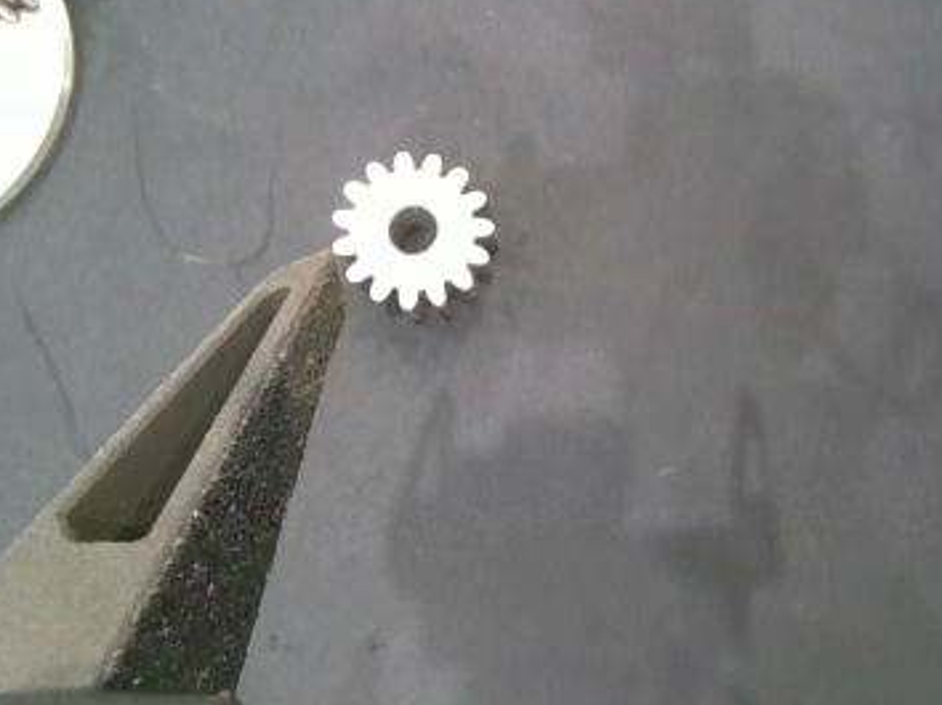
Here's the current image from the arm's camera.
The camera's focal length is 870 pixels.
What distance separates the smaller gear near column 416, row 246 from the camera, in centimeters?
29.1
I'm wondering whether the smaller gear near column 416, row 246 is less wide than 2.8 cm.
no
